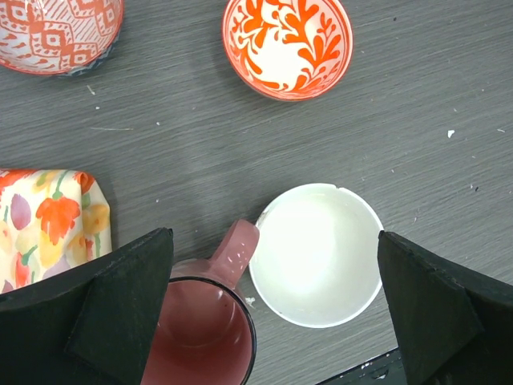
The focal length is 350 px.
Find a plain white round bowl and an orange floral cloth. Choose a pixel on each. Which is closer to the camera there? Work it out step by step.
Plain white round bowl: pixel (314, 270), depth ≈ 33.1 cm
Orange floral cloth: pixel (26, 216), depth ≈ 25.7 cm
Compare the depths: 25.7 < 33.1
Answer: orange floral cloth
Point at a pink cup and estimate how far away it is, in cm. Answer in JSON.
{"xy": [203, 348], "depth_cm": 30.3}
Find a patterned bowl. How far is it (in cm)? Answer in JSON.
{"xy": [43, 36], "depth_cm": 30.0}
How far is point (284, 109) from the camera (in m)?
0.348
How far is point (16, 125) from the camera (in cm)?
30.5
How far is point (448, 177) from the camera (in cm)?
37.4
